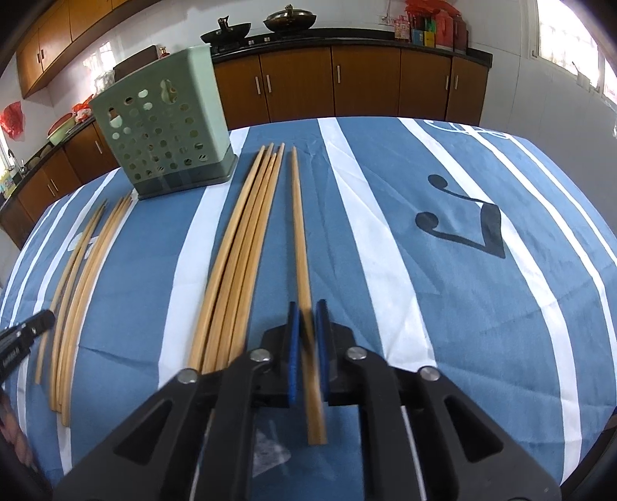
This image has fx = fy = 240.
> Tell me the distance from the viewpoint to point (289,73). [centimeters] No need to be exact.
About 99 centimeters
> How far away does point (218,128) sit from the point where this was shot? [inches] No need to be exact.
About 8 inches
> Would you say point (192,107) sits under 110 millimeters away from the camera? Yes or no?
No
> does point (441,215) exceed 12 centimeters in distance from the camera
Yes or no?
Yes
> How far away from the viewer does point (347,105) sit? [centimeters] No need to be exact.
About 118 centimeters
